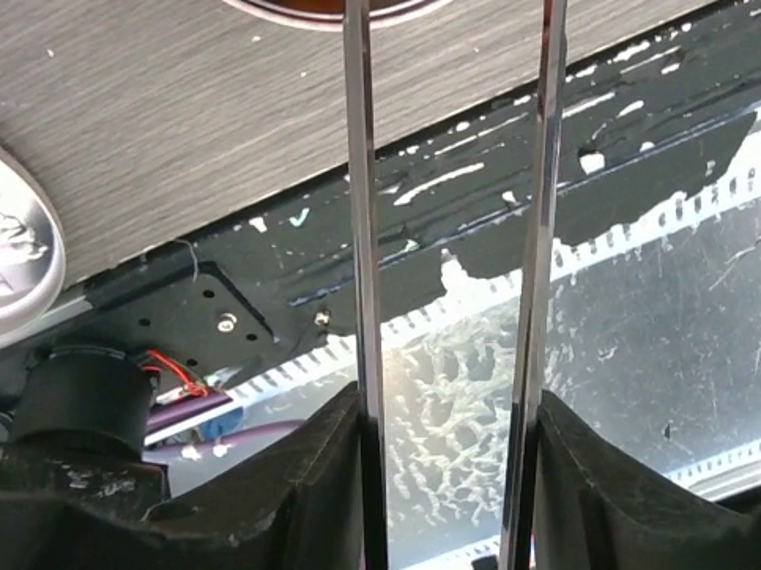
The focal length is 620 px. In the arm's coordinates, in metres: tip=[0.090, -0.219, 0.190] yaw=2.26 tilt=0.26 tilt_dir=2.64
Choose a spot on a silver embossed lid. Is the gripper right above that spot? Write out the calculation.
Silver embossed lid: pixel (8, 263)
Going straight down, the gripper lands at: (353, 84)
Offset right in the image ≈ -0.176 m
Offset up in the image ≈ -0.073 m
Image right, in the arm's axes = (cos(yaw), sin(yaw)) = (cos(2.26), sin(2.26)) = (-0.636, 0.772)
Image up, in the arm's axes = (-sin(yaw), cos(yaw)) = (-0.772, -0.636)
Move = offset right × image right + offset up × image up = -0.176 × (-0.636, 0.772) + (-0.073) × (-0.772, -0.636) = (0.168, -0.089) m
Target = tip + move = (0.090, -0.219) + (0.168, -0.089) = (0.258, -0.308) m
Distance to move = √(0.168² + (-0.089)²) = 0.190 m
Lined up (within 0.02 m)? 0.190 ≥ 0.02, so no
